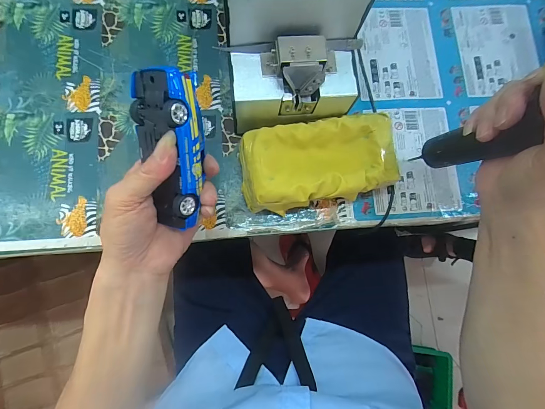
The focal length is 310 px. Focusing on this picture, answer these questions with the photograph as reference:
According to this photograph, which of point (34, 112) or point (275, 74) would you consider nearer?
point (275, 74)

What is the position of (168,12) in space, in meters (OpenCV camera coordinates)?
(-0.132, -0.241, 0.385)

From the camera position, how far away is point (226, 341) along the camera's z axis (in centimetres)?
46.6

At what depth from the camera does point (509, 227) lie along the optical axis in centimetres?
25.9

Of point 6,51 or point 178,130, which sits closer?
point 178,130

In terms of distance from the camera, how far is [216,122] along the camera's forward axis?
0.367 m

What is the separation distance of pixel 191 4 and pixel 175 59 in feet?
0.262

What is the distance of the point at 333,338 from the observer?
47.8 centimetres

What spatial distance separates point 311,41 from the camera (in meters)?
0.277

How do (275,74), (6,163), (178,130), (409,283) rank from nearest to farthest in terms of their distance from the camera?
(178,130), (275,74), (6,163), (409,283)

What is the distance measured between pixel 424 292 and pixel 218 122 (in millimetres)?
1041

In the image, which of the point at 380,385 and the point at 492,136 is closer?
the point at 492,136

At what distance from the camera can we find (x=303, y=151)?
34.3cm

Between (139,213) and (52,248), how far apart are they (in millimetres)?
159

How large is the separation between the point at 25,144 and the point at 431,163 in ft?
1.450

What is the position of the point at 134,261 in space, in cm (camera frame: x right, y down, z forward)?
(-11.6, 4.7, 25.4)

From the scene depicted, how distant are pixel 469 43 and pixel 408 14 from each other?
0.091m

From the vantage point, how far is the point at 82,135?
13.69 inches

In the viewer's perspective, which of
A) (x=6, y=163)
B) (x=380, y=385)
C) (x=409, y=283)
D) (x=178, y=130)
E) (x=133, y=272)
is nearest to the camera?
(x=178, y=130)

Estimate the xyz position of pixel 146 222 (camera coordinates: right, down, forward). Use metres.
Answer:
(-0.103, 0.015, 0.248)

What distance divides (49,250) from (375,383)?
0.439 meters

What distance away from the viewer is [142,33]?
0.377m

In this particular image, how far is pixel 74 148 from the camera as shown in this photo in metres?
0.345
